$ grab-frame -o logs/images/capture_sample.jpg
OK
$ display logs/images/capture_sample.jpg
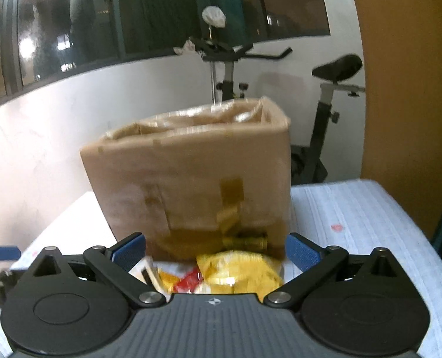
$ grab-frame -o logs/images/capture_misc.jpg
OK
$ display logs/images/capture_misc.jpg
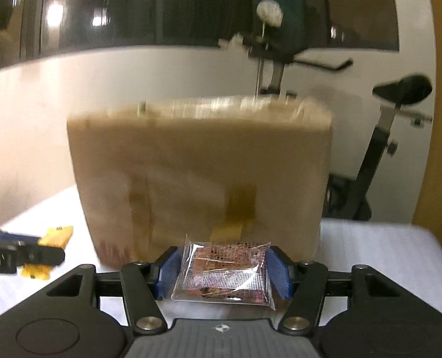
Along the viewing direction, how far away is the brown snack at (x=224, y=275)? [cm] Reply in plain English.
The brown snack at (x=224, y=275) has a depth from the camera of 13.3 centimetres.

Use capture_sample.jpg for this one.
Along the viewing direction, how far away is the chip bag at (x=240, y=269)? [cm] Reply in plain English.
The chip bag at (x=240, y=269) has a depth from the camera of 24.2 centimetres.

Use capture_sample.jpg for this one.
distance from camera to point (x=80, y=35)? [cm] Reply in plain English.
Along the camera's viewing axis, point (x=80, y=35) is 94.8 centimetres out.

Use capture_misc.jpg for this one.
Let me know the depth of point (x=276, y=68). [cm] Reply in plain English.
The distance between the camera and point (x=276, y=68) comes out to 110.1 centimetres.

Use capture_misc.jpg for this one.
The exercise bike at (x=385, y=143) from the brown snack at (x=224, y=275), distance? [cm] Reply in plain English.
The estimated distance from the brown snack at (x=224, y=275) to the exercise bike at (x=385, y=143) is 88.9 centimetres.

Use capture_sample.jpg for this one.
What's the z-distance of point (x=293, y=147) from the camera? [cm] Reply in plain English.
From the lens, point (x=293, y=147) is about 110.0 centimetres away.

